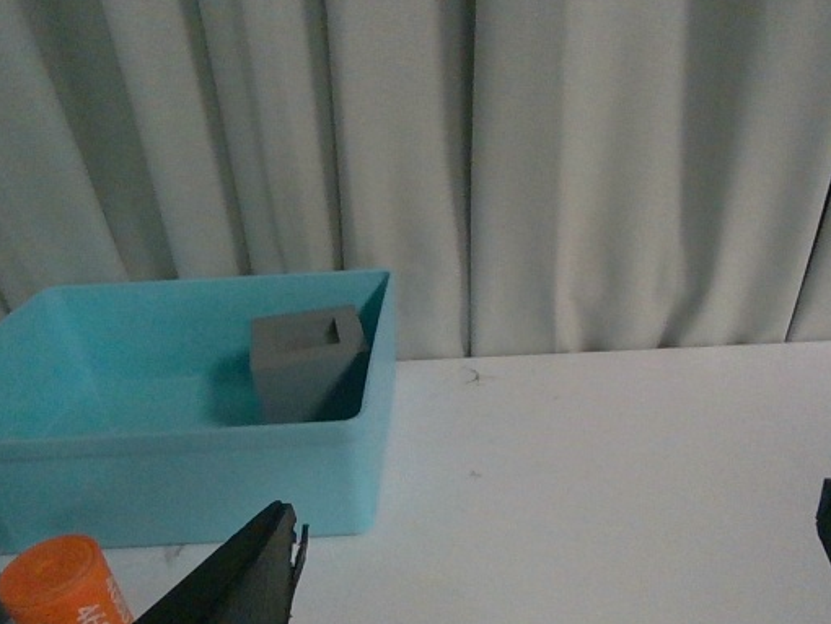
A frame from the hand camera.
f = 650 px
The orange cylinder is located 319 millimeters from the end effector's fingertips.
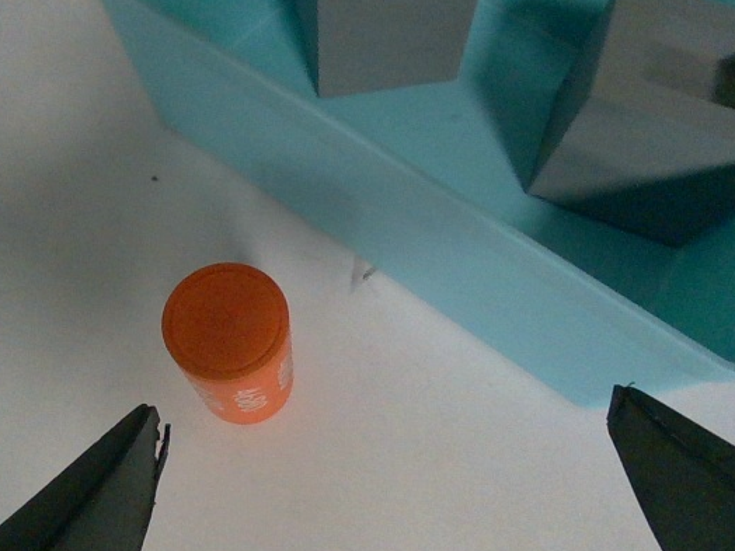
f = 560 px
The orange cylinder is located 109 millimeters from the end effector's fingertips.
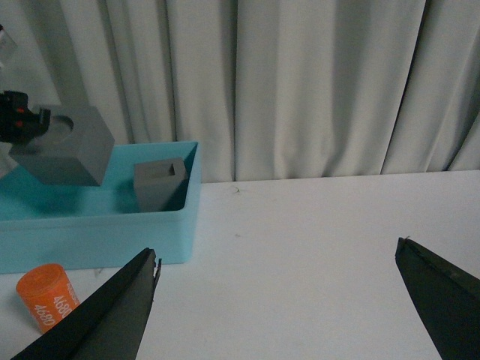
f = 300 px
The orange cylinder is located 318 millimeters from the end effector's fingertips.
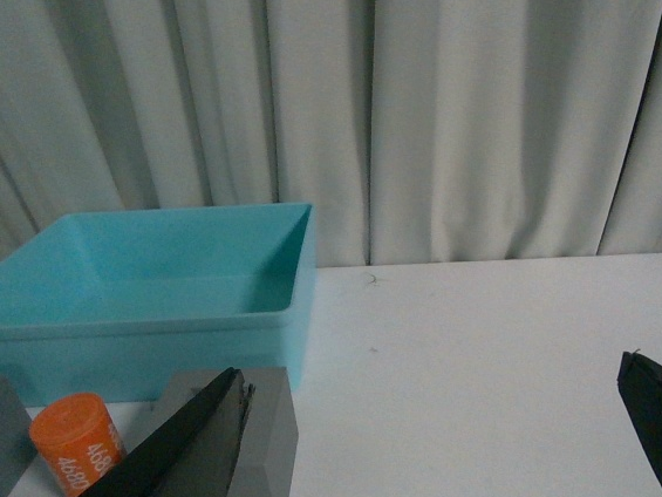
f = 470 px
The orange cylinder is located 320 millimeters from the end effector's fingertips.
